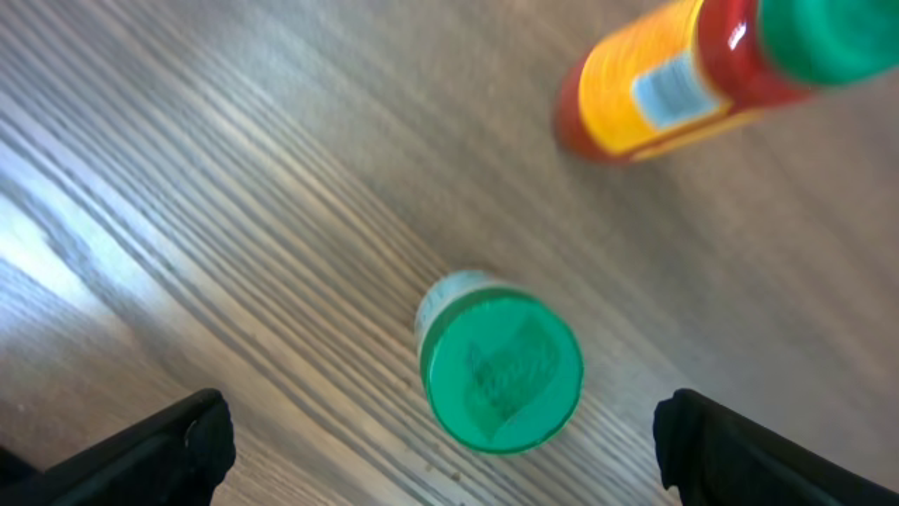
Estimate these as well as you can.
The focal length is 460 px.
Splitting the picture with one vertical line so the green lid and the green cap at pixel x=826, y=34 land on different sides, which side gets the green cap at pixel x=826, y=34: left or right?
Answer: right
To wedge a folded napkin into the gap between the green lid and the green cap at pixel x=826, y=34, which side of the green lid should it go against, from the camera's view: right or left?
Answer: right
